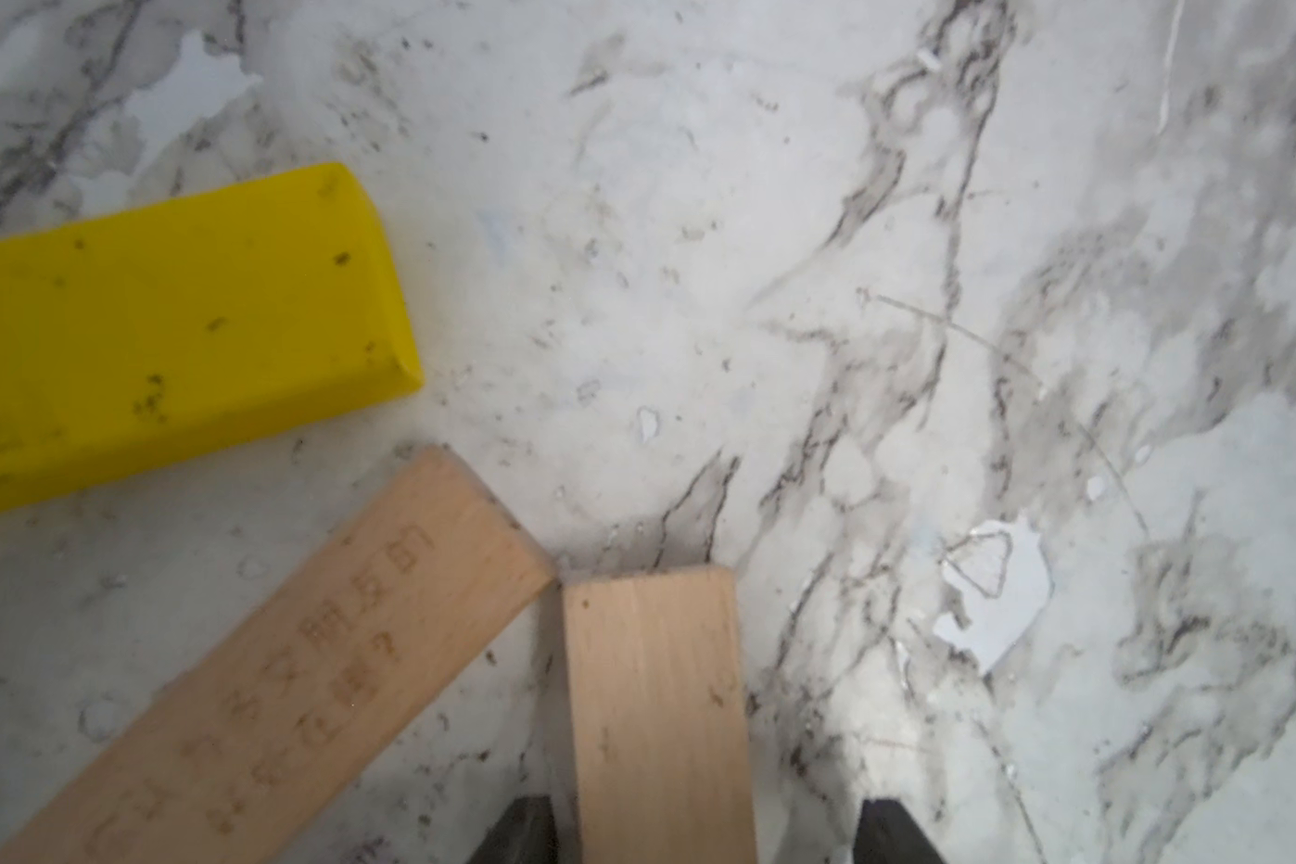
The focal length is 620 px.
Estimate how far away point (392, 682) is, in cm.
8.3
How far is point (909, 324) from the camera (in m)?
0.110
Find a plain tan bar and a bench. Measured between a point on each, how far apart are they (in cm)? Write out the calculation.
Plain tan bar: at (660, 770), depth ≈ 8.3 cm
Bench: at (1150, 288), depth ≈ 11.7 cm
Gap across the image ≈ 11.4 cm
Depth gap = 11.7 - 8.3 = 3.4 cm
Total distance = √(gap across the image² + depth gap²) = √(11.4² + 3.4²) = 11.9 cm
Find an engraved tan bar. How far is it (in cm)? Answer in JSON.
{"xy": [285, 721], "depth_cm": 8.1}
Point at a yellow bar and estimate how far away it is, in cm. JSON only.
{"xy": [92, 346], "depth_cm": 8.0}
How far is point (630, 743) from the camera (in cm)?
8.3
